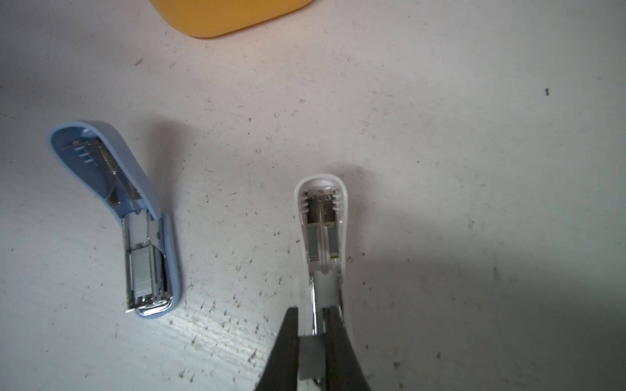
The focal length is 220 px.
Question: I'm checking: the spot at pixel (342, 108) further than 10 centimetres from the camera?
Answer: Yep

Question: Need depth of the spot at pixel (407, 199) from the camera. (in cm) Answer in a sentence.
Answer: I'd say 15 centimetres.

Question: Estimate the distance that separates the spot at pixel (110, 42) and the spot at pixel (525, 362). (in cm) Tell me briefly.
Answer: Looks like 36 centimetres.

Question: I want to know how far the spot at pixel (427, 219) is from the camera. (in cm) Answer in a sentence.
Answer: It's 14 centimetres away.

